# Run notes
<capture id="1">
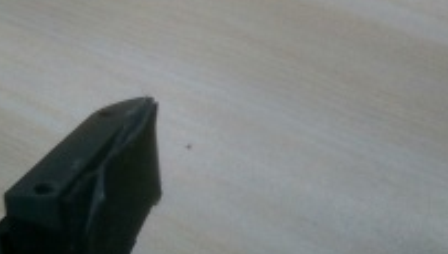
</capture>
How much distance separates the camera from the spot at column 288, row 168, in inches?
roughly 5.9 in
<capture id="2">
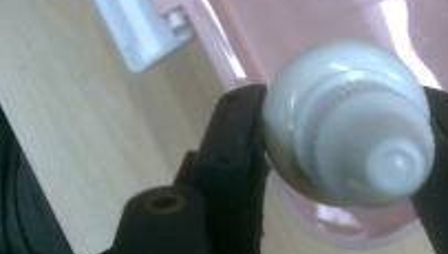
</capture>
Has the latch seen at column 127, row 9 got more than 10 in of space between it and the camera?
no
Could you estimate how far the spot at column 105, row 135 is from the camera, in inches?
roughly 11.3 in
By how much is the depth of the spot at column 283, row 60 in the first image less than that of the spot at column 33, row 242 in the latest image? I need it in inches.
9.6 in
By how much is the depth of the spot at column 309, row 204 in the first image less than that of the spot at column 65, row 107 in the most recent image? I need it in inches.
5.8 in
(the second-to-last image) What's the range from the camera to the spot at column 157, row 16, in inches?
roughly 7.4 in
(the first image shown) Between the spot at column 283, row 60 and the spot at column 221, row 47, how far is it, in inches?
roughly 0.9 in
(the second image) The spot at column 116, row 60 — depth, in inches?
roughly 11.2 in
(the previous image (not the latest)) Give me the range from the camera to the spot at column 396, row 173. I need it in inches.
roughly 5.6 in
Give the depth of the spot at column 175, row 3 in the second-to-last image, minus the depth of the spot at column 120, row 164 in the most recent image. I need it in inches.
-3.9 in
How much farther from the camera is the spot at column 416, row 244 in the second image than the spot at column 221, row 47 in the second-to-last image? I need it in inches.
3.6 in
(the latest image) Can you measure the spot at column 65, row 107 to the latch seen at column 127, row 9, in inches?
roughly 5.3 in
